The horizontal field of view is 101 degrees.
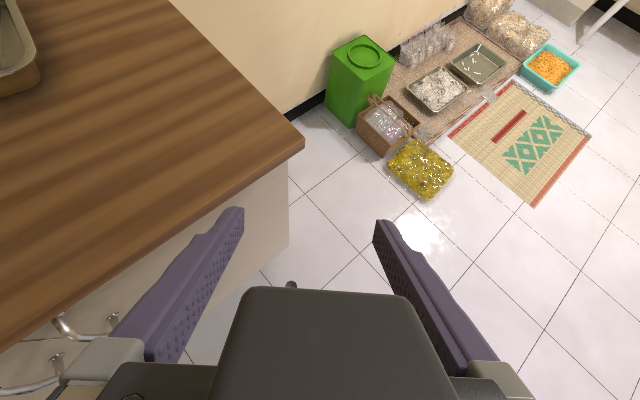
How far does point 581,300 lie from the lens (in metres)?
1.284

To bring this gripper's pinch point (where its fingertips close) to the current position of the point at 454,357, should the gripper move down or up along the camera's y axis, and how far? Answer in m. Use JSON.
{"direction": "down", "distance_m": 0.029}

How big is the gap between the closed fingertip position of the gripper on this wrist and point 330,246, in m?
1.119

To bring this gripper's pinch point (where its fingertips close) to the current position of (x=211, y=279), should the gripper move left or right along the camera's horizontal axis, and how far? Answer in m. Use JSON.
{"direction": "left", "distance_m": 0.038}

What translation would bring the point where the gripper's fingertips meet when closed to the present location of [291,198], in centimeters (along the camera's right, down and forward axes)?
(-13.7, -2.3, 117.8)

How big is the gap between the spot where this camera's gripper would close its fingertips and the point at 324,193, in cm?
120.8

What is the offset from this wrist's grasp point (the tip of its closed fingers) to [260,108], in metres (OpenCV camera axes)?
(-0.088, -0.161, 0.257)

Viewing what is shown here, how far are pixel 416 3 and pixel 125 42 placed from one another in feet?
5.426

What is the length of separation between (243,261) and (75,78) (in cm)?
55.7

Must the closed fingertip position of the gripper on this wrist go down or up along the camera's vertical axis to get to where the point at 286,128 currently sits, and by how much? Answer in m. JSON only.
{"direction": "up", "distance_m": 0.127}

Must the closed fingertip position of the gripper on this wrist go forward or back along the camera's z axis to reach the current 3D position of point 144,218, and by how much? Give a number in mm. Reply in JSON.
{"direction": "forward", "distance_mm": 169}

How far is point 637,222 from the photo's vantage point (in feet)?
4.911

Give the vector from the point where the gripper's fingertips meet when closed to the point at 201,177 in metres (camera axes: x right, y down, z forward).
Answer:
(-0.157, -0.047, 0.199)

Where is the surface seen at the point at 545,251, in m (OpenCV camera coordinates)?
(1.154, 0.264, 1.368)

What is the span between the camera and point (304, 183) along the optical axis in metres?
1.386

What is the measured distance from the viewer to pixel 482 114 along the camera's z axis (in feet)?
5.606

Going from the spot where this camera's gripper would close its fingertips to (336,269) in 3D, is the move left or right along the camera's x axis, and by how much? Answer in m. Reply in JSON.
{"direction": "right", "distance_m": 0.082}

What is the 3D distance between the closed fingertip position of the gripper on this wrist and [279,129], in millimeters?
280

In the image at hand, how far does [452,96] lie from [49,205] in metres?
1.884

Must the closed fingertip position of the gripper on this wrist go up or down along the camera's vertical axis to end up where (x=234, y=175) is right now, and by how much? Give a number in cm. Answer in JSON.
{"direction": "up", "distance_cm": 5.0}
